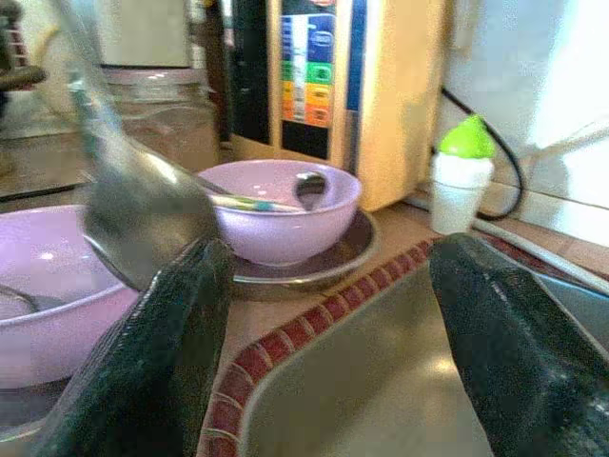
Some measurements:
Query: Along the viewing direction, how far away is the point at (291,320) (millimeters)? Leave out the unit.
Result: 269
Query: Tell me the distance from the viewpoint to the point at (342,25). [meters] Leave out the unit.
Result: 0.333
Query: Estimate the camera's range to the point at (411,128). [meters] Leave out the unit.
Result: 0.390
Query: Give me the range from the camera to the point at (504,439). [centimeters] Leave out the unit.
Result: 6.8
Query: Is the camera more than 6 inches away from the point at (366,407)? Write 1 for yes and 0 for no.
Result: 1
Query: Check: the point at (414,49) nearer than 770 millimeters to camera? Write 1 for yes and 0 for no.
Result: 1
